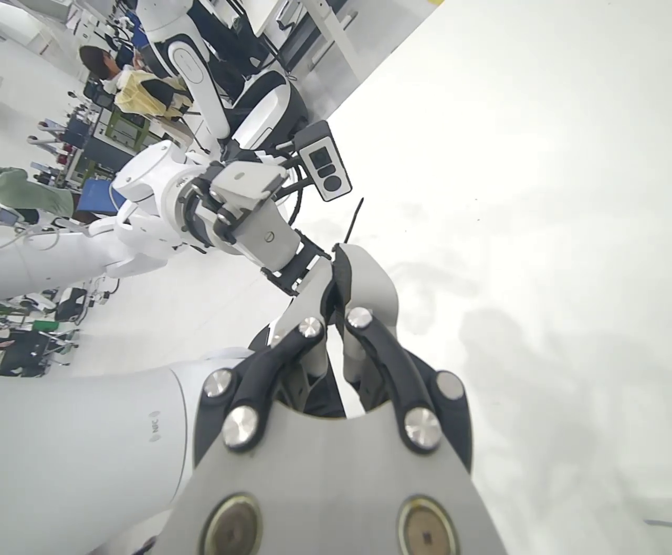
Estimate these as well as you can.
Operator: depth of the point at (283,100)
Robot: That's 145.6 cm.
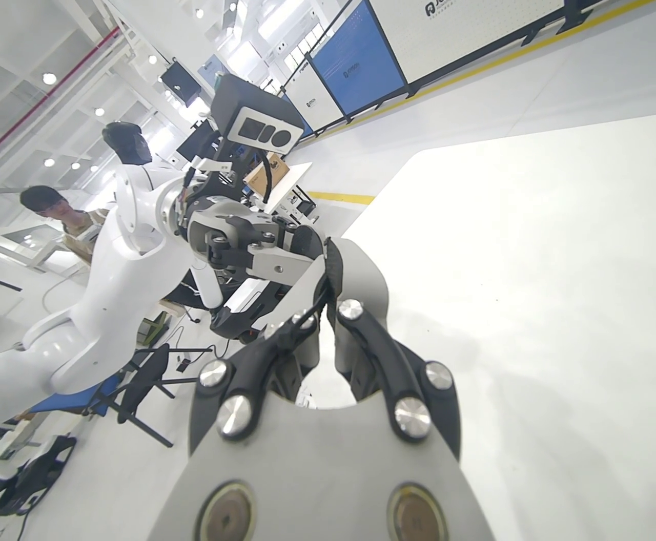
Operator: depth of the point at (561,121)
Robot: That's 117.0 cm.
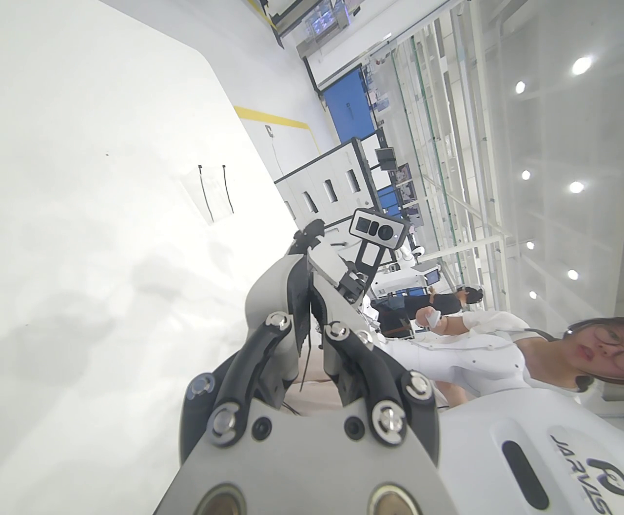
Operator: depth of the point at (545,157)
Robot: That's 290.2 cm.
